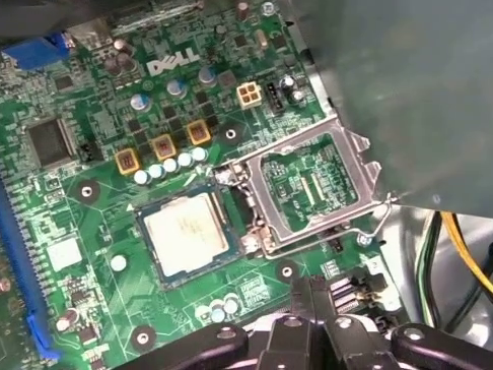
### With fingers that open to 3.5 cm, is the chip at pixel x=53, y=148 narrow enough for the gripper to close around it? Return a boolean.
True

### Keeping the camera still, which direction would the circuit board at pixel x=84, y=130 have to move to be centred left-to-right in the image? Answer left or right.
Right

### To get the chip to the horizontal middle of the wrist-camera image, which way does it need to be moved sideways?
Right

